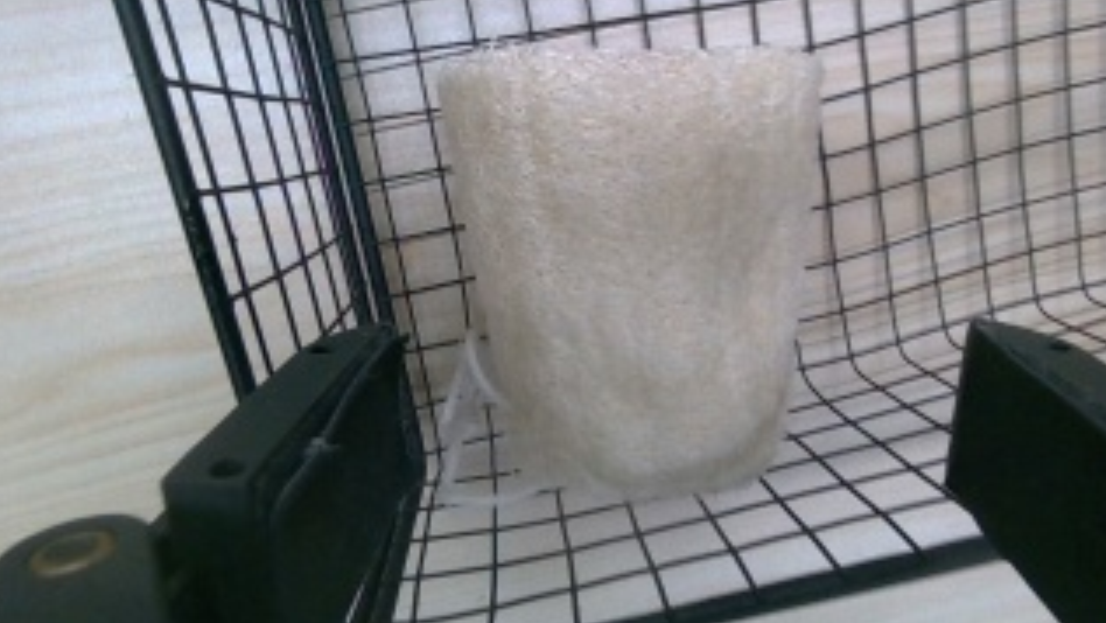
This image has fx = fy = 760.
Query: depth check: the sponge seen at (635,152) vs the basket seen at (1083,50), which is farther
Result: basket
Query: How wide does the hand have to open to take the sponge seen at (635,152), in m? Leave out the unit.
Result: 0.055
